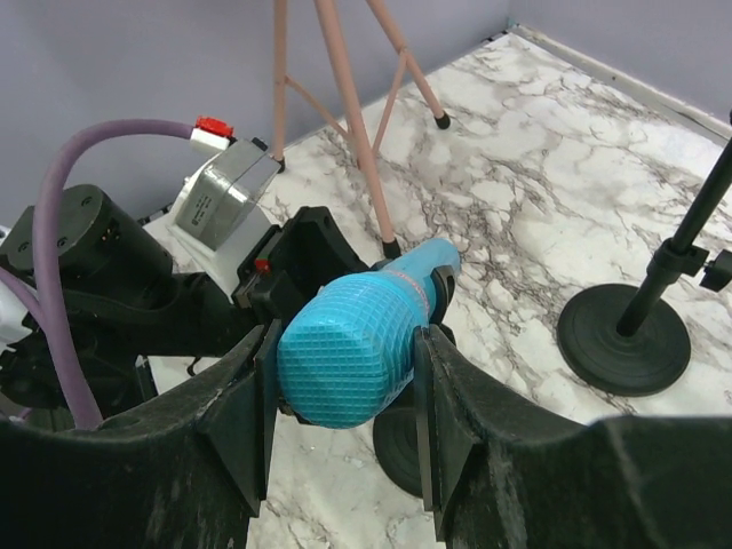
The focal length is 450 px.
estimated depth of the surface at (466, 328): 18 in
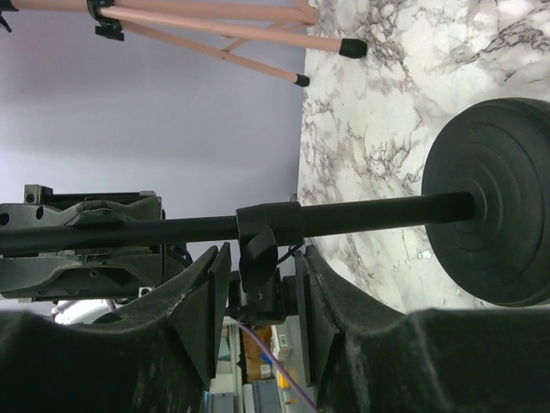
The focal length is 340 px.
estimated depth of the surface at (12, 137): 25 in
